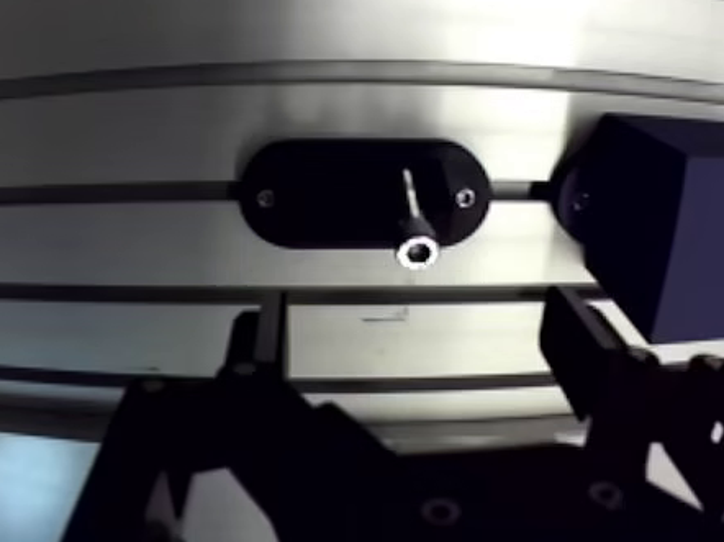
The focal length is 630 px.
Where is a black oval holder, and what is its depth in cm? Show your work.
Location: (321, 197)
Endpoints: (238, 204), (488, 204)
Apparent size = 488 − 238 = 250 px
Actual size ≈ 10.4 cm
Depth = focal length × actual size / apparent size = 630 × 10.4 / 250 = 26.2 cm
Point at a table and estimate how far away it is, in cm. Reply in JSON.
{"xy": [25, 123], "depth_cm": 25.6}
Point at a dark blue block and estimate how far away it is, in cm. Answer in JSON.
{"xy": [682, 205], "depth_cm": 18.9}
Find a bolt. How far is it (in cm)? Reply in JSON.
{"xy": [415, 234], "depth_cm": 21.4}
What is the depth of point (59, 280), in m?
0.284
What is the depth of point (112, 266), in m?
0.281
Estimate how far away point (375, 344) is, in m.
0.293
